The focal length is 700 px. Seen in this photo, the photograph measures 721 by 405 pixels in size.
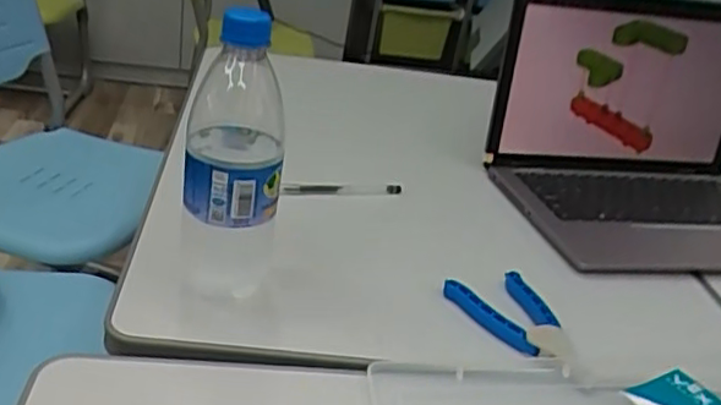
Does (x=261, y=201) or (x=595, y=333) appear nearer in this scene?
(x=261, y=201)

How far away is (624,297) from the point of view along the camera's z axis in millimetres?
574

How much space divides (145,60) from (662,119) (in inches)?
73.11

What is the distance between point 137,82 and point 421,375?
6.883 feet

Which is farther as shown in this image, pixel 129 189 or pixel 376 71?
pixel 129 189

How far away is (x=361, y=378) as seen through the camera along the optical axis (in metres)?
0.451

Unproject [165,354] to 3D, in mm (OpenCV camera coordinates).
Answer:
(-128, 100, 448)

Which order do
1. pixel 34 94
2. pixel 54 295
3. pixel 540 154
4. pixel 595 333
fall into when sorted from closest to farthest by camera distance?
1. pixel 595 333
2. pixel 540 154
3. pixel 54 295
4. pixel 34 94

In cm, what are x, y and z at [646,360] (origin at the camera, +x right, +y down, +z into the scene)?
(18.7, 10.4, 47.9)

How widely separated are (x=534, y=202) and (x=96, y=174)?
80.4 centimetres

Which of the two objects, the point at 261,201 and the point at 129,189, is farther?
the point at 129,189

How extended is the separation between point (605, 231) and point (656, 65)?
18.2 centimetres

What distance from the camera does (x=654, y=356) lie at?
1.590ft

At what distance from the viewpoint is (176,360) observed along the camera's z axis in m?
0.444

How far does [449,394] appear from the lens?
0.450 meters

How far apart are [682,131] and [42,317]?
2.452 feet

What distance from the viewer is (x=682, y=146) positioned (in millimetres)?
766

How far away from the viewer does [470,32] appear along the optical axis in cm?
179.0

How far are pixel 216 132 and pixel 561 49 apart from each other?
35.2cm

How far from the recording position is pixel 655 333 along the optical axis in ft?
1.670

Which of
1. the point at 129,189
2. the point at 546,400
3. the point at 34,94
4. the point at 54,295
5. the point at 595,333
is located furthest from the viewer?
the point at 34,94

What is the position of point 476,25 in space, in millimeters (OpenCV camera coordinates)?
(275, -425, 1751)

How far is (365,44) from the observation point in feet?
5.121
